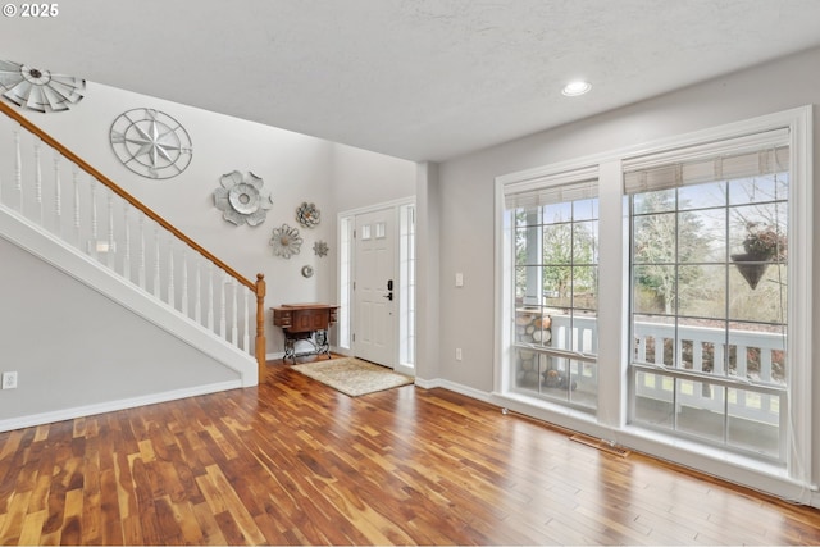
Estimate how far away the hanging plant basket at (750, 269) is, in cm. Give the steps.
Opposite edges: (733, 264), (769, 264)
True size ≈ 20.9 cm
Apparent size = 769 - 733 = 36 px
Focal length ≈ 390 px
Distance from the camera = focal length * true size / apparent size = 390 * 20.9 / 36 = 226.4 cm
